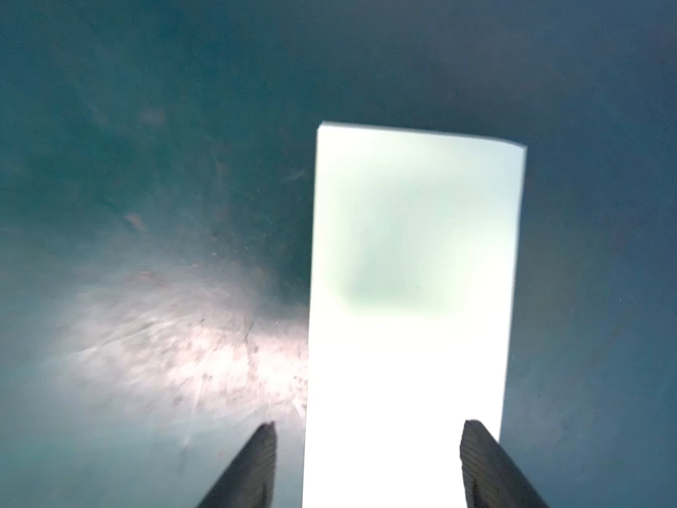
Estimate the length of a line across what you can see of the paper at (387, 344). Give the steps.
Real span ~ 10.8 cm
Endpoints: (308, 338), (507, 355)
Span in the image = sqrt((507 - 308)**2 + (355 - 338)**2) = 200 px
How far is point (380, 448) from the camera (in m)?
0.174
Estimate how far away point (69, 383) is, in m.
0.142
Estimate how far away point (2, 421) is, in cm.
14.0
